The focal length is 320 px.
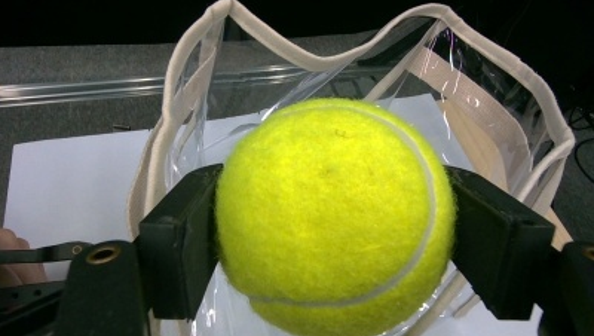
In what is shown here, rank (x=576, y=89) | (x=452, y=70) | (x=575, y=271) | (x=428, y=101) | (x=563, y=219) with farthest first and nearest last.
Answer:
(x=576, y=89) > (x=563, y=219) > (x=428, y=101) > (x=452, y=70) > (x=575, y=271)

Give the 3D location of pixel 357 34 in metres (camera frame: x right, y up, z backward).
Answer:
(0.240, 0.529, -1.274)

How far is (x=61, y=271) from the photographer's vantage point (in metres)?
0.28

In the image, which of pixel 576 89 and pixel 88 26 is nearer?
pixel 88 26

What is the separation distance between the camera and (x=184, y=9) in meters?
1.05

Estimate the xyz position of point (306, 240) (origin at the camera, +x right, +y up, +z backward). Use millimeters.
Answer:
(2, -16, -71)

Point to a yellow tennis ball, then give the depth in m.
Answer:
(334, 219), 0.071 m

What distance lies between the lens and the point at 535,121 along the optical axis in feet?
0.74

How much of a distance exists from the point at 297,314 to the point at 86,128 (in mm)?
1233

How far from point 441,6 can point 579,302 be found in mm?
269

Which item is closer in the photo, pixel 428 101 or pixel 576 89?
pixel 428 101

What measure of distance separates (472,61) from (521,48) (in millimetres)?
1347

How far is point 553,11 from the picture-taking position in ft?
3.69

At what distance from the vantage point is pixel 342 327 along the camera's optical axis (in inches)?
2.91

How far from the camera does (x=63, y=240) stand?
295mm

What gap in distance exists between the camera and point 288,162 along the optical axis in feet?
0.25

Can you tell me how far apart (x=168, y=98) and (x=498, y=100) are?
26.6cm

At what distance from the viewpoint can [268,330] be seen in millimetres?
281
